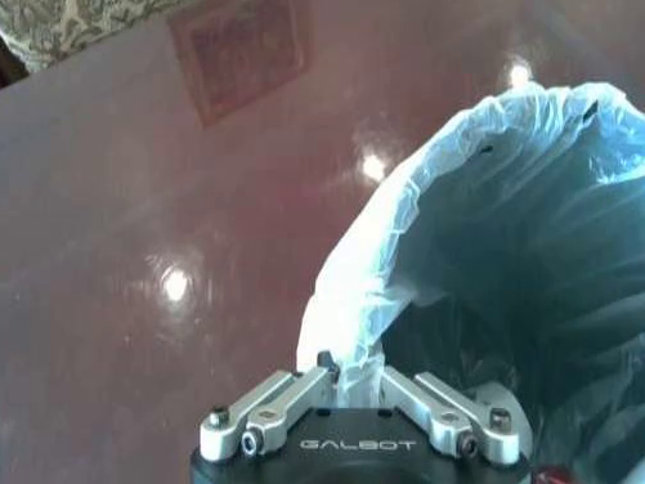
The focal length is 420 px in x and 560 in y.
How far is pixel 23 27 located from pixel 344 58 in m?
0.823

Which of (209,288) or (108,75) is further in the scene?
(108,75)

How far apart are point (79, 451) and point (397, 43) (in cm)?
61.1

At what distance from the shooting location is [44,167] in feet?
2.038

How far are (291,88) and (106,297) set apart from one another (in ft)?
1.145

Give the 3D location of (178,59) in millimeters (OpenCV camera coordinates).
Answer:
(-245, -233, 702)

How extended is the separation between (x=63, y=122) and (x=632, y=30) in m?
0.923

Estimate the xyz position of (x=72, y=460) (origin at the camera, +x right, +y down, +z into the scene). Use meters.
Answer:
(-0.261, 0.171, 0.441)

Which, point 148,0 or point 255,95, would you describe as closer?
point 255,95

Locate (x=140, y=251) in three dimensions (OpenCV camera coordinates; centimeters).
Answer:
(-23.7, 0.9, 54.7)

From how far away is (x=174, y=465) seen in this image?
43.2 centimetres

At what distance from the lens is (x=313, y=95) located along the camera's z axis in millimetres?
646

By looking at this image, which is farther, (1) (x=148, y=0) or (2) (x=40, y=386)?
(1) (x=148, y=0)

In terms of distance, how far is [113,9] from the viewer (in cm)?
103.6

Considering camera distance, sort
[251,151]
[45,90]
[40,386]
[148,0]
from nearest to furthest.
[40,386] < [251,151] < [45,90] < [148,0]

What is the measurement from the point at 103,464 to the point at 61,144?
391 mm

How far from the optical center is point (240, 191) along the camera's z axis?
57.6 cm

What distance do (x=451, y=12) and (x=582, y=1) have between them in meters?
0.224

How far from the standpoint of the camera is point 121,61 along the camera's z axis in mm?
712

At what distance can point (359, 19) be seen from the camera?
0.717m

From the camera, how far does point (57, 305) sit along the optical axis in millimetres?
521

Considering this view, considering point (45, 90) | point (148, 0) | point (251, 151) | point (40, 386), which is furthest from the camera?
point (148, 0)

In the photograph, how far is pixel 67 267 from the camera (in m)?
0.545
